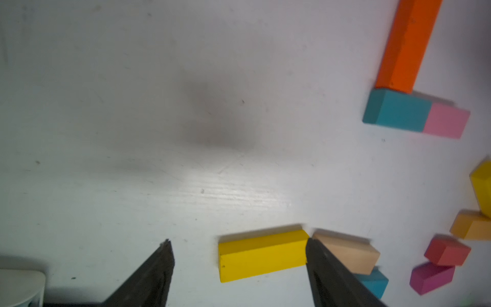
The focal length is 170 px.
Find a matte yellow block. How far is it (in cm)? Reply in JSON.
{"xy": [261, 255], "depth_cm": 16.1}
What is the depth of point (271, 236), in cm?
17.3
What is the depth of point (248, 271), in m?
0.162
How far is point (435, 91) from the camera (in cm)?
17.7
